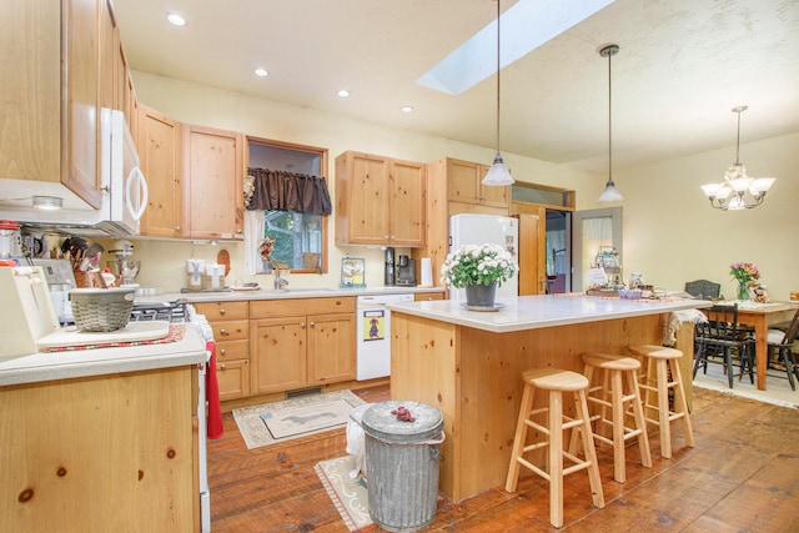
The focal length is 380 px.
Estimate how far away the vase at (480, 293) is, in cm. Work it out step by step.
Edges: (465, 295), (495, 295)
Physical span ≈ 16.5 cm
Span in pixels = 495 - 465 = 30 px
Depth = focal length × physical span / span in pixels = 380 × 16.5 / 30 = 209.0 cm
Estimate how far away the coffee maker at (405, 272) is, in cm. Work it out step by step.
Edges: (405, 254), (405, 286)
Physical span ≈ 37.7 cm
Span in pixels = 286 - 254 = 32 px
Depth = focal length × physical span / span in pixels = 380 × 37.7 / 32 = 447.7 cm
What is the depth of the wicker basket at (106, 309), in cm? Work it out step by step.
Edges: (69, 301), (134, 301)
Physical span ≈ 22.0 cm
Span in pixels = 134 - 69 = 65 px
Depth = focal length × physical span / span in pixels = 380 × 22.0 / 65 = 128.6 cm
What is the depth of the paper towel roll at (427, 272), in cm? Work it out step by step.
Edges: (425, 257), (427, 287)
Physical span ≈ 33.6 cm
Span in pixels = √((427 - 425)² + (287 - 257)²) = 30 px
Depth = focal length × physical span / span in pixels = 380 × 33.6 / 30 = 425.6 cm
